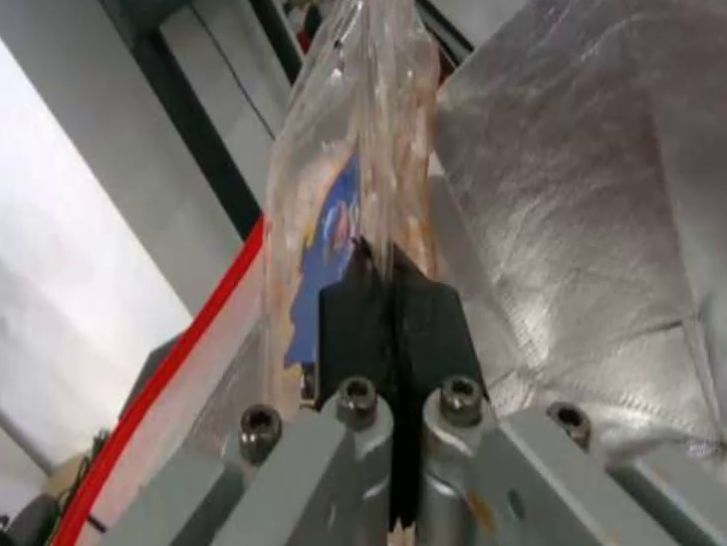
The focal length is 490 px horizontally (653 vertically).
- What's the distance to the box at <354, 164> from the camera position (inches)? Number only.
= 5.8
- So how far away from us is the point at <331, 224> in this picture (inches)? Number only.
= 6.0
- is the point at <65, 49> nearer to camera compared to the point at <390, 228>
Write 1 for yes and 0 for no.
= 0
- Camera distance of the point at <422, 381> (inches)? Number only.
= 4.0
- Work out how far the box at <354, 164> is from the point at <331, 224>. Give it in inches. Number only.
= 0.6
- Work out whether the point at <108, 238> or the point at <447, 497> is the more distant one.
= point at <108, 238>
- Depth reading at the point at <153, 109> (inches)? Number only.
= 33.7
